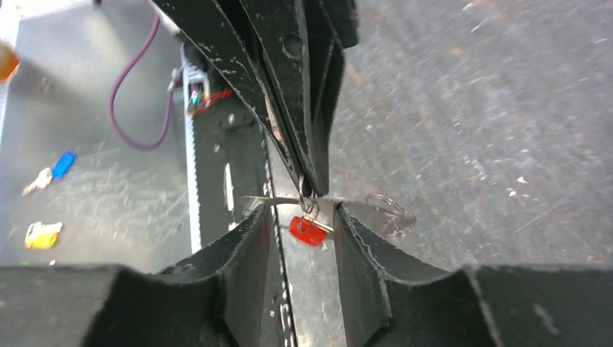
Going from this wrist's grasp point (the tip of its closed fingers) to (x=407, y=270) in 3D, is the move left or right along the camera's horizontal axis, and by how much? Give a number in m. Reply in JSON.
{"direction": "right", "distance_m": 0.025}

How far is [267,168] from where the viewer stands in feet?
1.57

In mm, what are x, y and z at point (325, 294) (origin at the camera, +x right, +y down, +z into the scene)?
(28, 160, 417)

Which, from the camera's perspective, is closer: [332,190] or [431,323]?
[431,323]

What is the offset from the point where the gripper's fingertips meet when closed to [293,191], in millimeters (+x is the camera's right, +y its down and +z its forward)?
(-16, 9, 316)

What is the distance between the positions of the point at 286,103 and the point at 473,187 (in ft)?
1.30

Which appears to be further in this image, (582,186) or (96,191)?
(96,191)

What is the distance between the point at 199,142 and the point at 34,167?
11.38 inches

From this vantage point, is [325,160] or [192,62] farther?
[192,62]

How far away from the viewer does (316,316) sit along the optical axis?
0.41m

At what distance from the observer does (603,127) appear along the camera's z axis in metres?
0.45

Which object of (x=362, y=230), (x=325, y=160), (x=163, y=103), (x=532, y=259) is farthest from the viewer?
(x=163, y=103)

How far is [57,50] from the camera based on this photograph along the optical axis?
0.60 m

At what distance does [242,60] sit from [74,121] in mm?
567

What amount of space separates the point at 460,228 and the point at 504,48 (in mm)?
309

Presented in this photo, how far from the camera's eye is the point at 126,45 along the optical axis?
1.918 ft

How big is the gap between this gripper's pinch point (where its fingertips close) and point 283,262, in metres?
0.31

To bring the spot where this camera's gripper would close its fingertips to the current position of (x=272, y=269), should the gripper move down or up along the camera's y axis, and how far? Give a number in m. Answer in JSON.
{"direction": "down", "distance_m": 0.115}

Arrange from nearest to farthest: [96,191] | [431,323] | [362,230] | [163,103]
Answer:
[431,323], [362,230], [96,191], [163,103]

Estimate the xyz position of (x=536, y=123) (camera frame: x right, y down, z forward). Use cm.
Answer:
(34.3, -7.5, 46.0)

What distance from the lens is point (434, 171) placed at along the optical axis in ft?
1.49

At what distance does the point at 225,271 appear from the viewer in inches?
2.79

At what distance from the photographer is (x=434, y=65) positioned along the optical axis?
0.51 metres

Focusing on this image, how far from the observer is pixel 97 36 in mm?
598

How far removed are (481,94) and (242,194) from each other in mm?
401

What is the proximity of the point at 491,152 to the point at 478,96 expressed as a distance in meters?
0.09

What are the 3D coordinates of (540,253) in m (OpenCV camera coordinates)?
(0.309, 0.103, 0.406)
